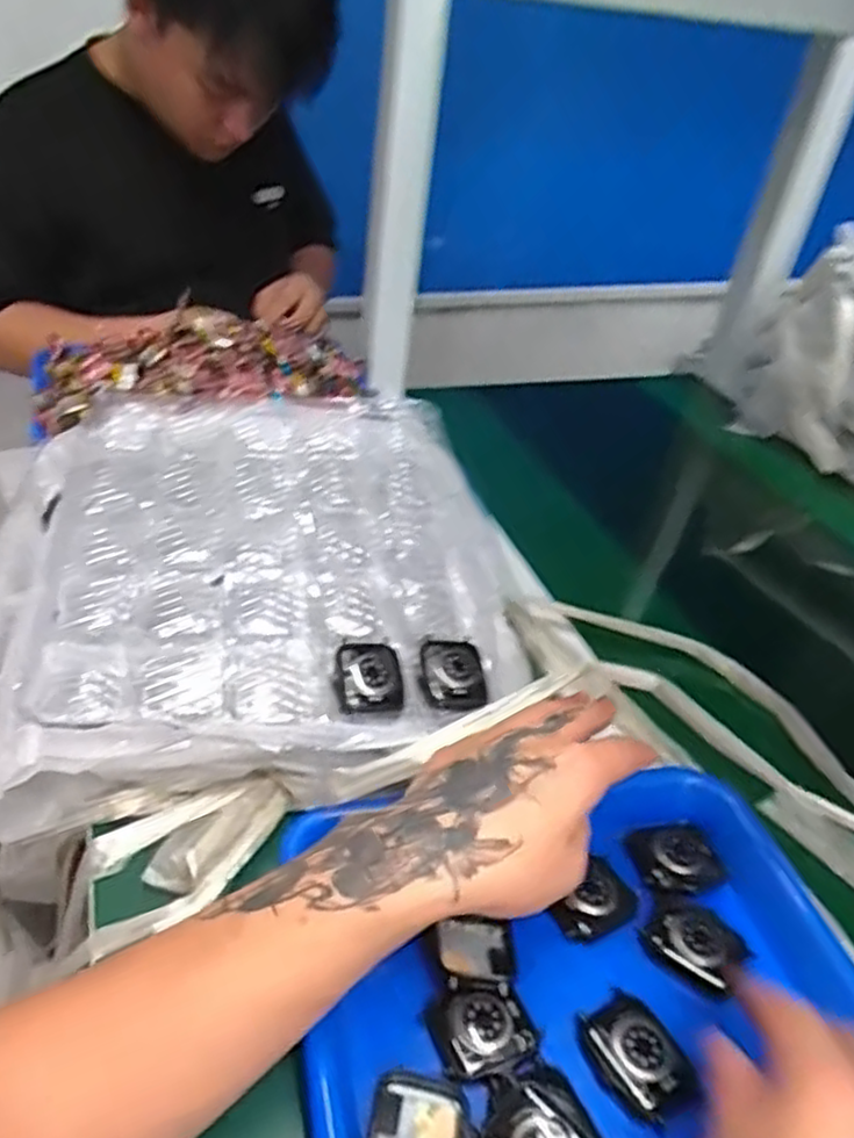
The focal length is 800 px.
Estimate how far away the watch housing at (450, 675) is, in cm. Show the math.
Endpoints: (453, 641), (453, 711)
Physical size ≈ 3.9 cm
Size in the image = 711 − 641 = 70 px
Distance = focal length × physical size / size in the image = 800 × 3.9 / 70 = 44.6 cm
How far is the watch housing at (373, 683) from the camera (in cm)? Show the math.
Endpoints: (368, 643), (368, 715)
Physical size ≈ 3.9 cm
Size in the image = 715 − 643 = 72 px
Distance = focal length × physical size / size in the image = 800 × 3.9 / 72 = 43.3 cm
